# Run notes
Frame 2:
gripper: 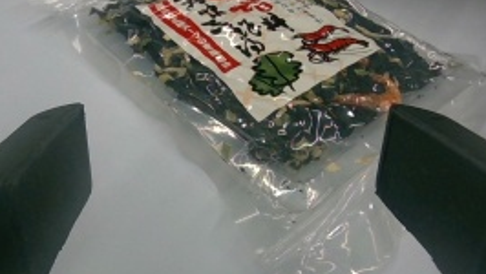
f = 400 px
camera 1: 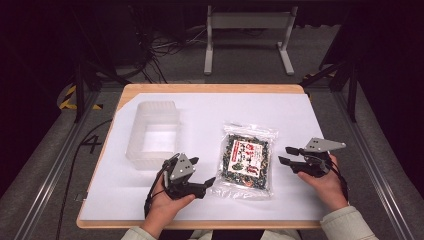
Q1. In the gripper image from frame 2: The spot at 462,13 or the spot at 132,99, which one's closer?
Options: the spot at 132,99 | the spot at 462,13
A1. the spot at 132,99

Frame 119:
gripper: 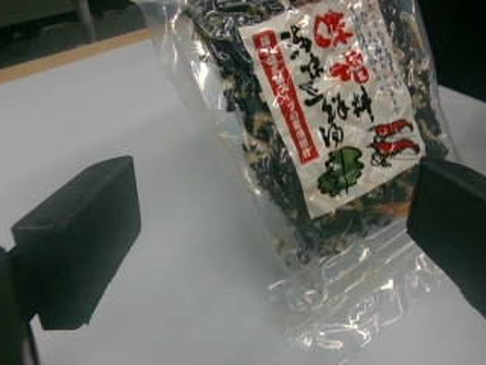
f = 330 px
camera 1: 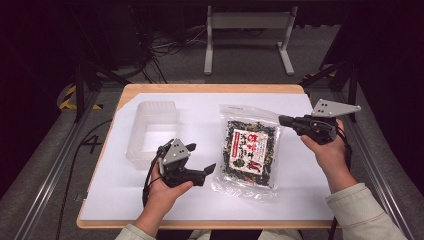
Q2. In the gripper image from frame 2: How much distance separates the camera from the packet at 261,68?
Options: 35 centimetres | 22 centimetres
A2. 22 centimetres

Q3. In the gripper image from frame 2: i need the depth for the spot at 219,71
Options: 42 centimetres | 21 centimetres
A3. 21 centimetres

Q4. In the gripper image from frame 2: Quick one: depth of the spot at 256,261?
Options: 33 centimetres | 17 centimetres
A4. 17 centimetres

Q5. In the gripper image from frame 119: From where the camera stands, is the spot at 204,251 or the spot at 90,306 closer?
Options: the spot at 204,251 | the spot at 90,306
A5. the spot at 90,306

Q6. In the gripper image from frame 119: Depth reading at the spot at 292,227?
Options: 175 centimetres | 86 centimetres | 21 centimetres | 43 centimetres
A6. 21 centimetres

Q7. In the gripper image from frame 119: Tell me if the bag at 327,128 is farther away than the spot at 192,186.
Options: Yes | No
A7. No

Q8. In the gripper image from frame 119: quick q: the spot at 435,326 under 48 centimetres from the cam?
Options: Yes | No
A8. Yes

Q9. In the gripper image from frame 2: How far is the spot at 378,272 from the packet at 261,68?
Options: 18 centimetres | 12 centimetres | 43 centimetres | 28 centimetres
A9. 12 centimetres

